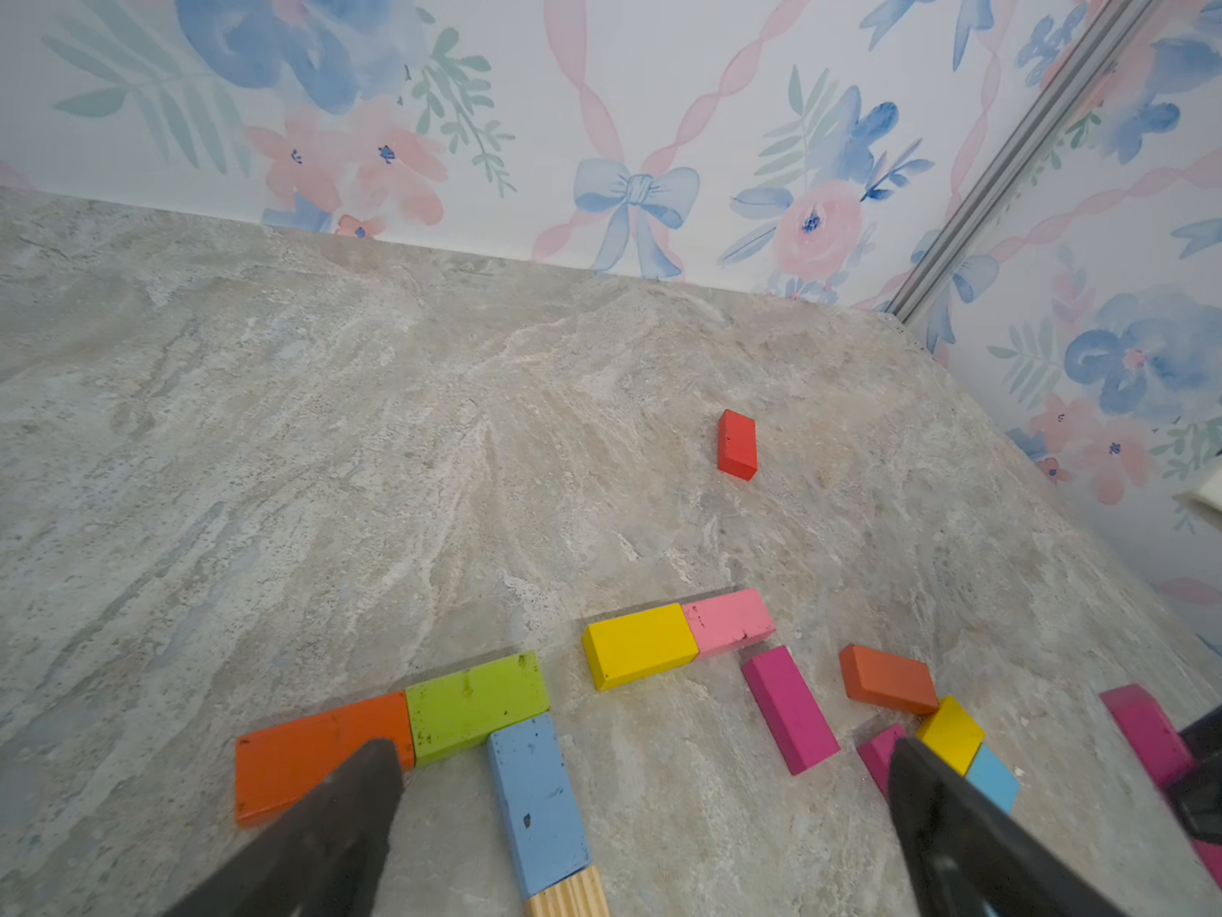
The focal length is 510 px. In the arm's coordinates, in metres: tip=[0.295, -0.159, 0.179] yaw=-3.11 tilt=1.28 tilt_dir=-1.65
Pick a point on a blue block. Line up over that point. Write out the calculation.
Blue block: at (542, 823)
Going straight down, the gripper lands at: (513, 892)
Offset right in the picture ≈ 0.007 m
Offset up in the picture ≈ 0.020 m
Picture right, in the arm's axes = (cos(yaw), sin(yaw)) = (cos(-3.11), sin(-3.11)) = (-1.000, -0.032)
Picture up, in the arm's axes = (-sin(yaw), cos(yaw)) = (0.032, -1.000)
Move = offset right × picture right + offset up × picture up = 0.007 × (-1.000, -0.032) + 0.020 × (0.032, -1.000) = (-0.006, -0.020) m
Target = tip + move = (0.295, -0.159) + (-0.006, -0.020) = (0.289, -0.179) m
Length of the move = √((-0.006)² + (-0.020)²) = 0.021 m
Lined up before moving (within 0.02 m)? 0.021 ≥ 0.02, so no
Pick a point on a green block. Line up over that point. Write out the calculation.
Green block: at (466, 704)
Going straight down, the gripper lands at: (513, 892)
Offset right in the picture ≈ -0.033 m
Offset up in the picture ≈ 0.059 m
Picture right, in the arm's axes = (cos(yaw), sin(yaw)) = (cos(-3.11), sin(-3.11)) = (-1.000, -0.032)
Picture up, in the arm's axes = (-sin(yaw), cos(yaw)) = (0.032, -1.000)
Move = offset right × picture right + offset up × picture up = -0.033 × (-1.000, -0.032) + 0.059 × (0.032, -1.000) = (0.035, -0.058) m
Target = tip + move = (0.295, -0.159) + (0.035, -0.058) = (0.330, -0.217) m
Length of the move = √(0.035² + (-0.058)²) = 0.068 m
Lined up before moving (within 0.02 m)? 0.068 ≥ 0.02, so no
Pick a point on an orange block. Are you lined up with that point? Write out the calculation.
Orange block: at (287, 756)
Going straight down, the gripper lands at: (513, 892)
Offset right in the picture ≈ -0.093 m
Offset up in the picture ≈ 0.034 m
Picture right, in the arm's axes = (cos(yaw), sin(yaw)) = (cos(-3.11), sin(-3.11)) = (-1.000, -0.032)
Picture up, in the arm's axes = (-sin(yaw), cos(yaw)) = (0.032, -1.000)
Move = offset right × picture right + offset up × picture up = -0.093 × (-1.000, -0.032) + 0.034 × (0.032, -1.000) = (0.094, -0.031) m
Target = tip + move = (0.295, -0.159) + (0.094, -0.031) = (0.389, -0.190) m
Length of the move = √(0.094² + (-0.031)²) = 0.099 m
Lined up (within 0.02 m)? 0.099 ≥ 0.02, so no
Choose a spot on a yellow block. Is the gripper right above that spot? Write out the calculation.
Yellow block: at (638, 644)
Going straight down, the gripper lands at: (513, 892)
Offset right in the picture ≈ 0.047 m
Offset up in the picture ≈ 0.099 m
Picture right, in the arm's axes = (cos(yaw), sin(yaw)) = (cos(-3.11), sin(-3.11)) = (-1.000, -0.032)
Picture up, in the arm's axes = (-sin(yaw), cos(yaw)) = (0.032, -1.000)
Move = offset right × picture right + offset up × picture up = 0.047 × (-1.000, -0.032) + 0.099 × (0.032, -1.000) = (-0.044, -0.101) m
Target = tip + move = (0.295, -0.159) + (-0.044, -0.101) = (0.251, -0.260) m
Length of the move = √((-0.044)² + (-0.101)²) = 0.110 m
Lined up (within 0.02 m)? 0.110 ≥ 0.02, so no
